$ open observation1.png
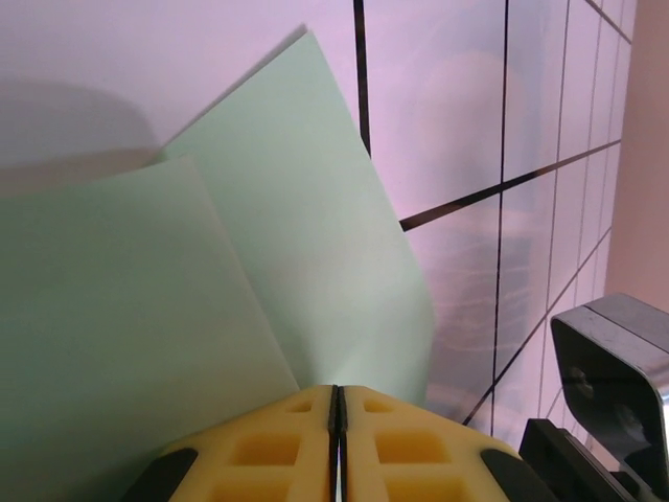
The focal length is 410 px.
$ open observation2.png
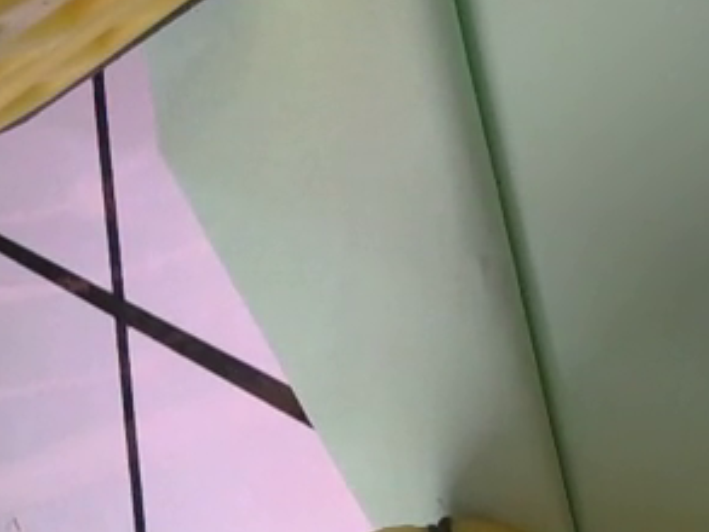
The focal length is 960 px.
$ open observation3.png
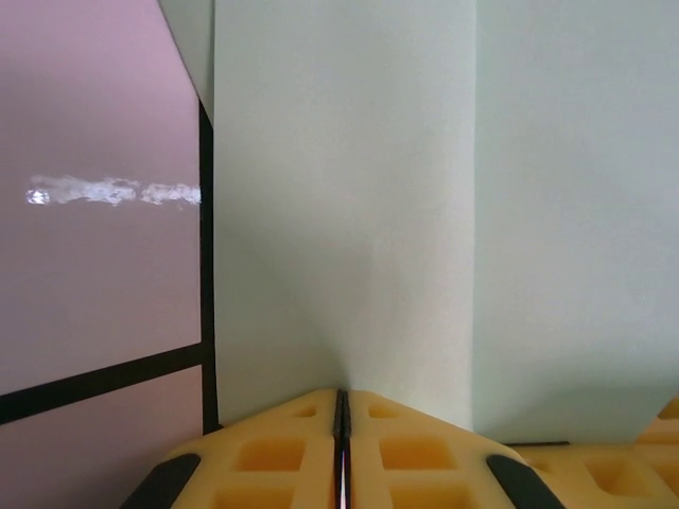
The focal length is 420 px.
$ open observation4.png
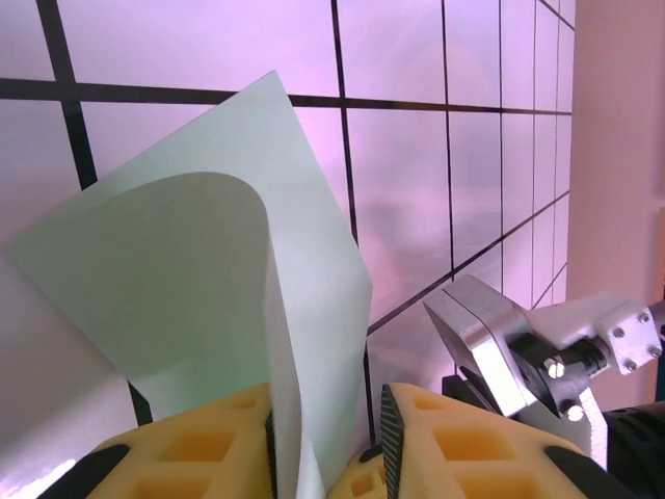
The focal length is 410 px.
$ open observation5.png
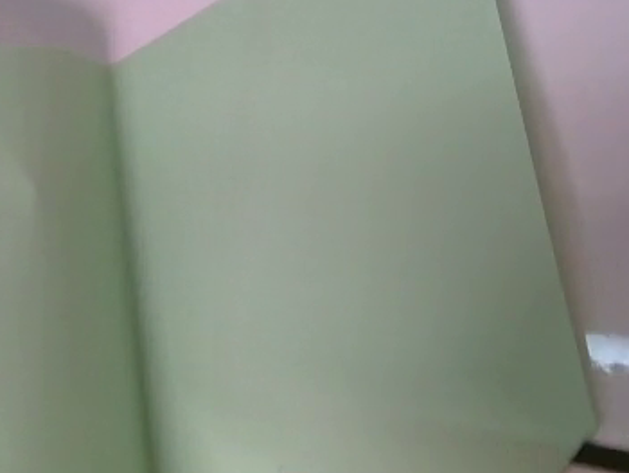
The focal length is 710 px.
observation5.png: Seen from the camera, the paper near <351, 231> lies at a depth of 0.138 metres.
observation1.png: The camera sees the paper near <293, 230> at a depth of 0.088 metres.
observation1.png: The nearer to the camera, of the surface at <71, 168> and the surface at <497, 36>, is the surface at <71, 168>.
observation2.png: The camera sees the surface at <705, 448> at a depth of 0.072 metres.
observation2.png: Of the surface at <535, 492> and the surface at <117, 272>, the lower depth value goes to the surface at <535, 492>.
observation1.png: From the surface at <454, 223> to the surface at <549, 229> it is 0.143 metres.
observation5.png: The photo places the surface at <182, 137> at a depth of 0.161 metres.
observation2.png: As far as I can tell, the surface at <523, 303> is 0.084 metres from the camera.
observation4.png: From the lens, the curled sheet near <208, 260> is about 0.116 metres away.
